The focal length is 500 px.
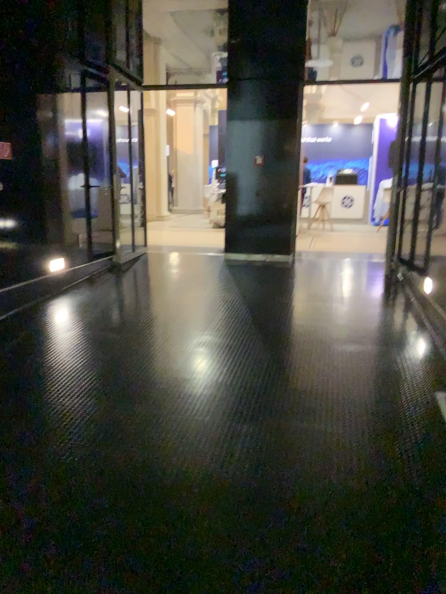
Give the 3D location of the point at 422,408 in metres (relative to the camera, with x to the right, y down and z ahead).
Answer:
(1.21, 0.71, 2.99)

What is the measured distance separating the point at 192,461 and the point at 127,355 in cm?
157

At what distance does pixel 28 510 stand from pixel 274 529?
109 centimetres

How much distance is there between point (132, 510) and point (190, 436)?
636mm

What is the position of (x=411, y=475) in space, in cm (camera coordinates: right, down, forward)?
(93, 91, 244)

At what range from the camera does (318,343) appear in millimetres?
3916

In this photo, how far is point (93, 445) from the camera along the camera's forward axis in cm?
267

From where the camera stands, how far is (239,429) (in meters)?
2.87

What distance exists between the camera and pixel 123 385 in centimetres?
351

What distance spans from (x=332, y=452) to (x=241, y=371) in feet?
3.75

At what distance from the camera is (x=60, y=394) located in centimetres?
331

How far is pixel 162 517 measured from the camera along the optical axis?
7.11 ft

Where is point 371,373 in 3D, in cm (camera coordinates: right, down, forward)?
(103, 57, 340)

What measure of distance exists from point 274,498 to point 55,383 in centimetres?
184

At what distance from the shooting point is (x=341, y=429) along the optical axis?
9.38ft

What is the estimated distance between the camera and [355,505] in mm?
2271

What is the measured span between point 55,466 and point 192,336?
1.95m

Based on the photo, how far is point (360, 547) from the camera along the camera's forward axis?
2.02 m
